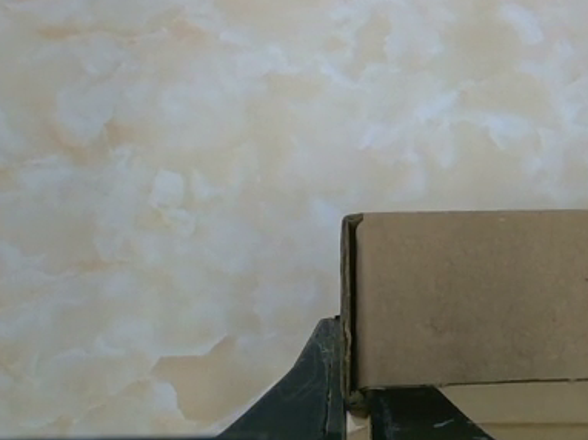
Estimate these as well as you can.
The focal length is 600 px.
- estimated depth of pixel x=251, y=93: 267 mm
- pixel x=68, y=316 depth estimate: 234 mm
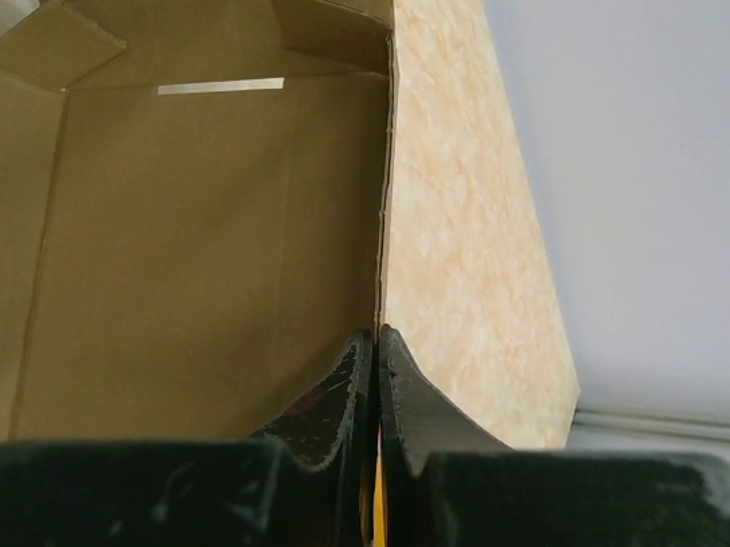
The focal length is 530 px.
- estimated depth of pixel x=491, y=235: 527 mm
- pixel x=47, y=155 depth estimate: 193 mm
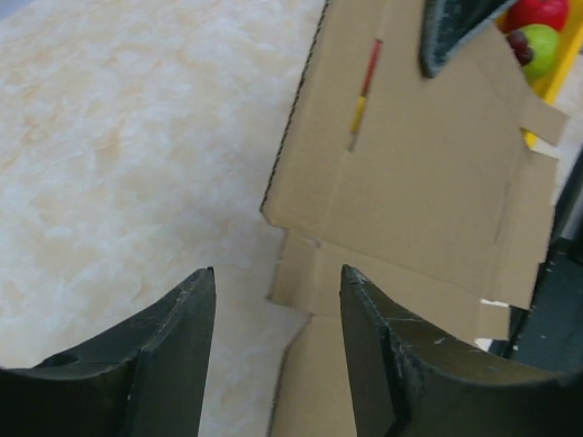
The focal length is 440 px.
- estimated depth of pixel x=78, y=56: 541 mm
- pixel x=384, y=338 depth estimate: 88 mm
